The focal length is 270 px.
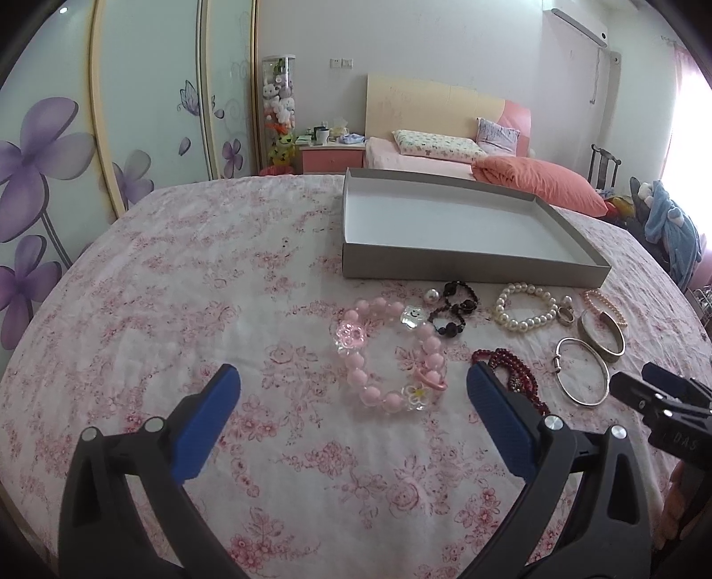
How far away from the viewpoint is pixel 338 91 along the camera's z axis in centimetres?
172.4

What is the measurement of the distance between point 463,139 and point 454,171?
701mm

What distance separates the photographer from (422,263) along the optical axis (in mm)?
221

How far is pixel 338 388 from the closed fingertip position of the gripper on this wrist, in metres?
0.038

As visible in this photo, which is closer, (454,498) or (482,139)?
(454,498)

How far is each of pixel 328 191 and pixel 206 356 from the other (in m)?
0.293

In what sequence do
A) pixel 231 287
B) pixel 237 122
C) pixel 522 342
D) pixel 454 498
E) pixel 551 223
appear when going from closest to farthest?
1. pixel 454 498
2. pixel 522 342
3. pixel 231 287
4. pixel 551 223
5. pixel 237 122

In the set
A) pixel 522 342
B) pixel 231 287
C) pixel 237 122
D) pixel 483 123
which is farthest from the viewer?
pixel 483 123

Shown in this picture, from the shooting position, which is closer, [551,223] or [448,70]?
[551,223]

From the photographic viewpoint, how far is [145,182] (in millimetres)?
766

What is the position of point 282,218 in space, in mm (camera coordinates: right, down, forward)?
(-87, -88, 314)

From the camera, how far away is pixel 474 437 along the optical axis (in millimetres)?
134

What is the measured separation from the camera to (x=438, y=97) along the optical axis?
1.698m

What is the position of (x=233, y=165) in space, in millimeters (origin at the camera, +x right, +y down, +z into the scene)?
(-810, -839, 1560)

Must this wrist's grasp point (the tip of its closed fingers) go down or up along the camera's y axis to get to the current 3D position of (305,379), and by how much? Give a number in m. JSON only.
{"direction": "down", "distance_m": 0.020}

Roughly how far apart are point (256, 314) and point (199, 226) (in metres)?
0.186

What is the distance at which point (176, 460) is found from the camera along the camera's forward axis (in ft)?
0.171

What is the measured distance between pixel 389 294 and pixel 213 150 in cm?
150.5

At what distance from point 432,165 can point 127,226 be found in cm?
159.4

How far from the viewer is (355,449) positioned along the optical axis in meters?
0.130

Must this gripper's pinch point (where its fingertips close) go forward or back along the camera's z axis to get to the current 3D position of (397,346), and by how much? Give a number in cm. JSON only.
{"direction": "forward", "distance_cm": 5.3}

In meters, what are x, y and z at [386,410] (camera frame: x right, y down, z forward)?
(0.018, 0.068, 0.146)

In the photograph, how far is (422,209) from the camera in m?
0.343

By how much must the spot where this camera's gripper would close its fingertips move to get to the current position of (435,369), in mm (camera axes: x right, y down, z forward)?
(51, 14, 32)

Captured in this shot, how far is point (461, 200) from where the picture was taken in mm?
381

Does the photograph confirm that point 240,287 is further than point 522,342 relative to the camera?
Yes

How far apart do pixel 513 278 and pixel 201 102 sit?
1.573m
